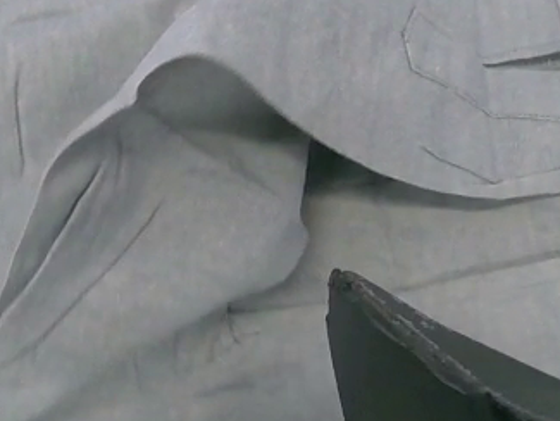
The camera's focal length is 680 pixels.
Query: Distance of the point at 393,56 relative to the point at 355,339?
(1) 9.2 centimetres (2) 35.6 centimetres (3) 18.1 centimetres (4) 70.3 centimetres
Result: 3
Query: Distance of the point at 472,335 relative to the point at 85,399?
(1) 8.6 centimetres (2) 17.5 centimetres
Result: 2
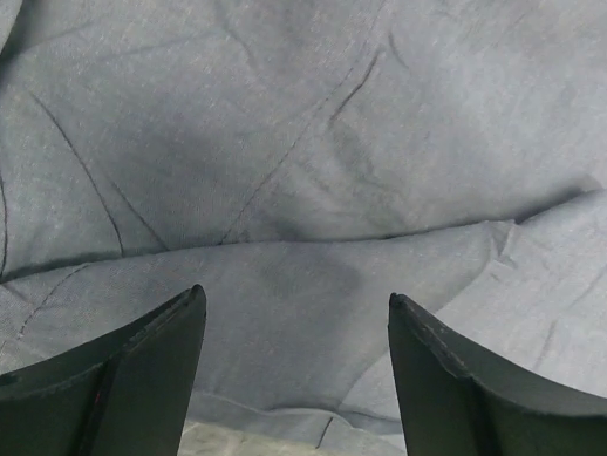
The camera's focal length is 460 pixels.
Query: Distance of the point at 82,414 relative to the point at 402,108?
(1) 71.3 centimetres (2) 152.3 centimetres (3) 15.6 centimetres (4) 33.4 centimetres
Result: 3
Query: Distance of the point at 299,396 relative to the point at 74,92?
(1) 8.7 centimetres (2) 15.4 centimetres
Result: 2
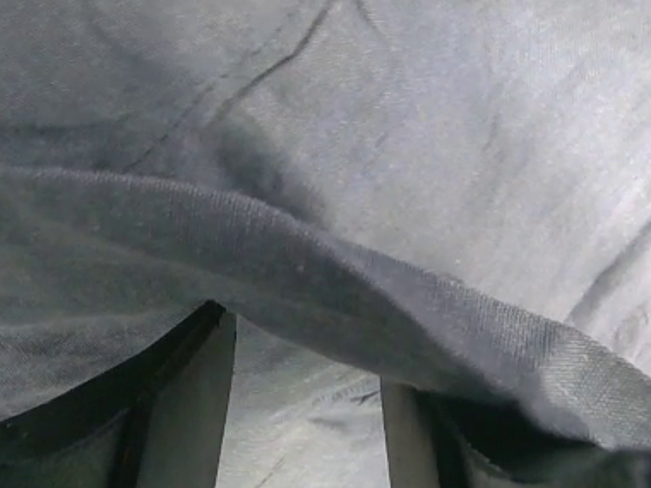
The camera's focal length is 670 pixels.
Query: Distance of the point at 646,173 relative to the point at 286,233?
(1) 78.8 centimetres (2) 19.1 centimetres (3) 38.8 centimetres
Result: 2
Query: Distance of the point at 131,182 relative to the point at 292,451?
(1) 7.8 centimetres (2) 13.0 centimetres
Result: 2
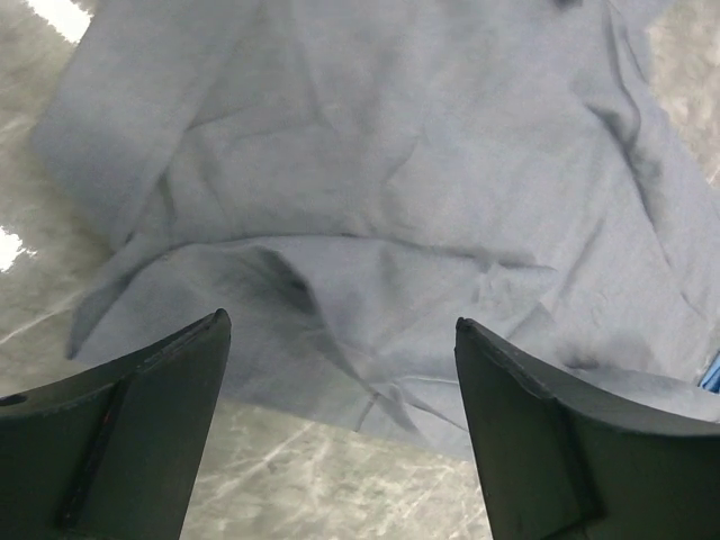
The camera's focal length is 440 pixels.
Query: Distance of the point at 89,334 relative to the point at 143,187?
(1) 3.4 centimetres (2) 6.2 centimetres
Result: 2
Query: Distance of the point at 262,25 relative to the point at 294,403?
(1) 11.3 centimetres (2) 19.0 centimetres (3) 31.8 centimetres
Result: 2
